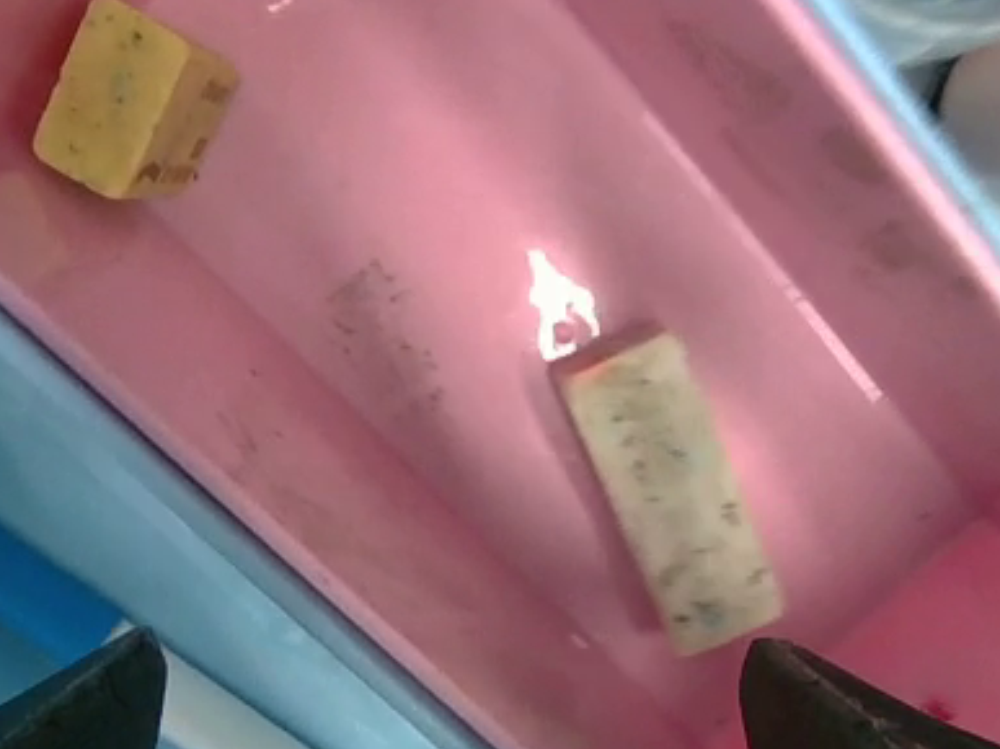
Input: how far do the fingers have to go forward to get to the translucent pink plastic bin at (487, 86)
Output: Approx. 0.072 m.
Input: Camera distance of the beige eraser at (642, 409)?
Output: Approx. 0.163 m.
Input: Would lining up on the beige eraser at (642, 409) mean heading right? Reply YES or NO.
Output: YES.
